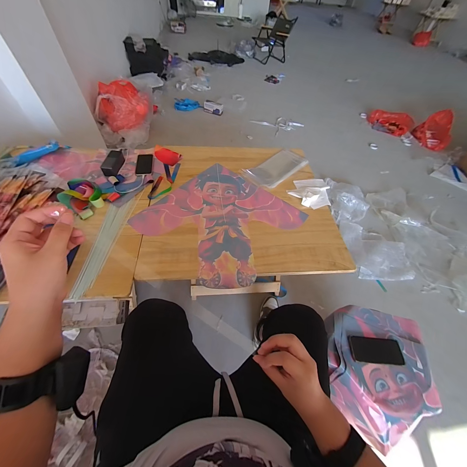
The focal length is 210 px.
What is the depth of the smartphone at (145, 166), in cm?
99.9
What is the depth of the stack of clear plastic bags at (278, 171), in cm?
107.4
